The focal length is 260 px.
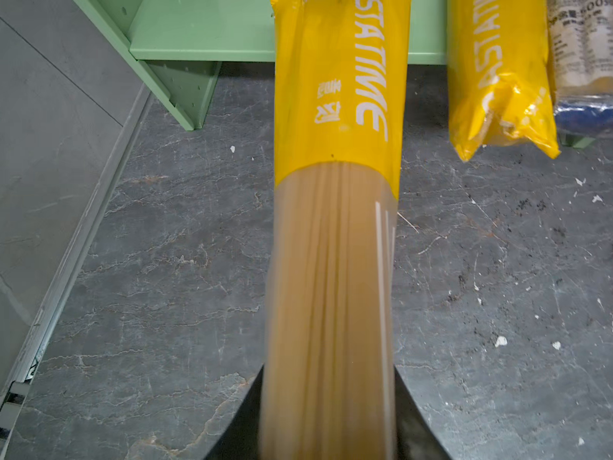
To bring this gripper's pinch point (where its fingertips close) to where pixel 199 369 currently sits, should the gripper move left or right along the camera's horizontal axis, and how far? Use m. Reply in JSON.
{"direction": "left", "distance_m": 0.117}

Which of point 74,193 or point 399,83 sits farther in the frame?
point 74,193

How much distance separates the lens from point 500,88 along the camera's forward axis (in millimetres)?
137

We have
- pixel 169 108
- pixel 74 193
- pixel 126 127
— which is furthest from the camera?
pixel 126 127

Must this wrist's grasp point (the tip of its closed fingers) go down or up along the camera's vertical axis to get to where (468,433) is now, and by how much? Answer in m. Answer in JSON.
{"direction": "down", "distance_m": 0.125}

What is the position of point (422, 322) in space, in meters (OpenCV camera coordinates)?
(0.121, 0.089, 0.259)

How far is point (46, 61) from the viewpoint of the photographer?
349 mm

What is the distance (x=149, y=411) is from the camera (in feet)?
0.907

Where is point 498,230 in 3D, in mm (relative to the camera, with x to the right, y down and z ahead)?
(218, 1, 274)

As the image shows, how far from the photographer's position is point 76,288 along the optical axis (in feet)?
1.082

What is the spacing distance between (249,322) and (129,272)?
160 millimetres

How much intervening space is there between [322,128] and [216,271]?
0.832 feet

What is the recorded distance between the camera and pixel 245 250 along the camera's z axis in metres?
0.311

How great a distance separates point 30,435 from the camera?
28.8cm

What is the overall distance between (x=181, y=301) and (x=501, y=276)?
35.2 cm

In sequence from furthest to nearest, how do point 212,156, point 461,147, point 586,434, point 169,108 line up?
point 212,156
point 169,108
point 586,434
point 461,147

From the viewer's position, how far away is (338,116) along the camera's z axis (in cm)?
9.5

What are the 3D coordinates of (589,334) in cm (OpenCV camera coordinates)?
(27.8, 9.6, 23.3)

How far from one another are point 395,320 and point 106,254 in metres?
0.349

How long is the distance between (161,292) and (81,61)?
0.340 m

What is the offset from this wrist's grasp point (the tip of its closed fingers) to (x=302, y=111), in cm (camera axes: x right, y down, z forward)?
(-1.0, -9.2, 0.6)

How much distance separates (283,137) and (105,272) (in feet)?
1.089

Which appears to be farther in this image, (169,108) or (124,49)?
(169,108)

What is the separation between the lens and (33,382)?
0.304 metres

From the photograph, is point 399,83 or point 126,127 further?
point 126,127

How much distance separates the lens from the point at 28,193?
13.85 inches

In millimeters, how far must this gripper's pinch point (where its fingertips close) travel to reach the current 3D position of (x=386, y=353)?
41
